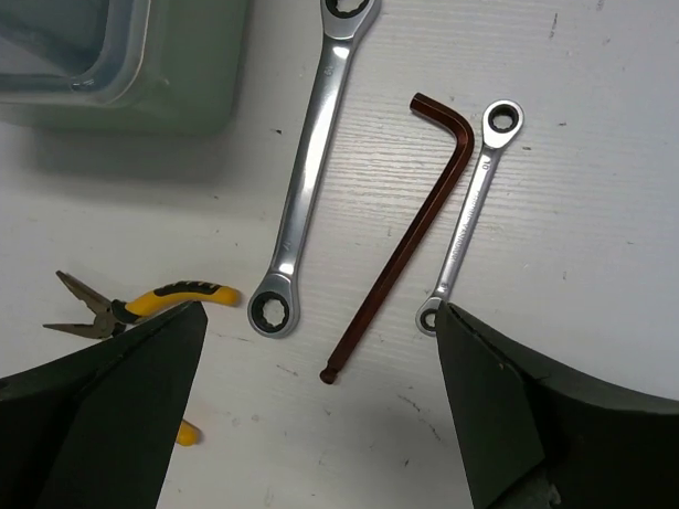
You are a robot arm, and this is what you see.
(1) Determine whether the brown hex key near (410, 241) is located at a distance greater than 0.2 m from the camera. Answer yes or no.
Solution: Yes
(2) Report the depth value at the large wrench near (314, 158).
Solution: ~0.273 m
(3) How far does the spot at (214, 356) lie from the point of view of this shot?
Solution: ~0.290 m
(4) does the small wrench exceed 0.2 m in distance from the camera
Answer yes or no.
Solution: Yes
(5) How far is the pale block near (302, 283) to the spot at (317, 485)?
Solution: Pale block not found
